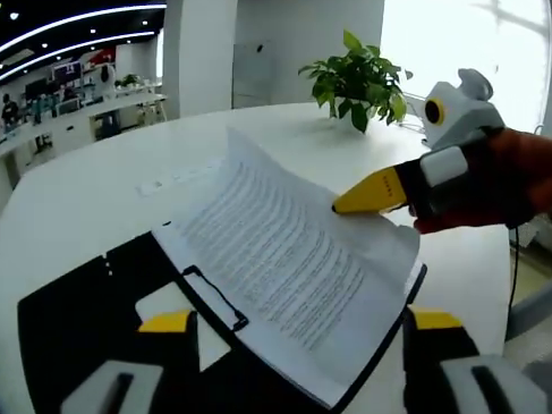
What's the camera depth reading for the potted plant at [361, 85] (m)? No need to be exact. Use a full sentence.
The camera depth at the potted plant at [361, 85] is 0.69m.
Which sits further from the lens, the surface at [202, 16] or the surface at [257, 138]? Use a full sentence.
In this photo, of the surface at [257, 138] and the surface at [202, 16], the more distant one is the surface at [202, 16].
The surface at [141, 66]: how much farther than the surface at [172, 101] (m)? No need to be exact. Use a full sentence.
The additional distance from the camera to the surface at [141, 66], beyond the surface at [172, 101], is 2.60m.
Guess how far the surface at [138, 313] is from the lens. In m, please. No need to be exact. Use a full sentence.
The camera is separated from the surface at [138, 313] by 0.20m.
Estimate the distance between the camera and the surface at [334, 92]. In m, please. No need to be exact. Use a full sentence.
By my estimate, the surface at [334, 92] is 0.73m from the camera.
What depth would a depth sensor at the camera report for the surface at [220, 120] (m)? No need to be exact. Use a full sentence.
By my estimate, the surface at [220, 120] is 0.90m from the camera.
